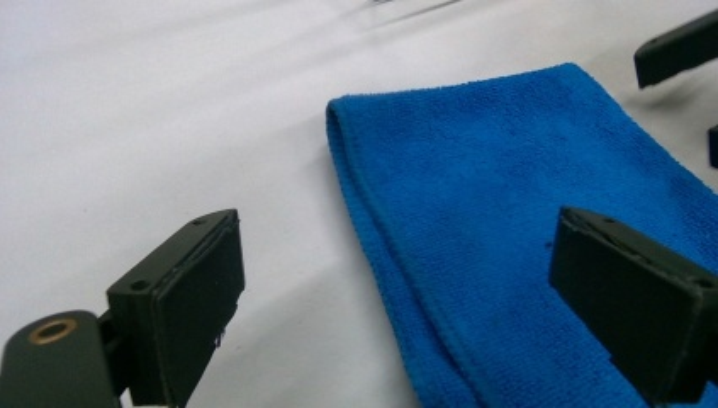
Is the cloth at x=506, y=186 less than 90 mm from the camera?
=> no
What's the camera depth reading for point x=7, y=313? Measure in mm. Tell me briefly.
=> Around 123 mm.
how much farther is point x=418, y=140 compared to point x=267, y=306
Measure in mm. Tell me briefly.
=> 38 mm.
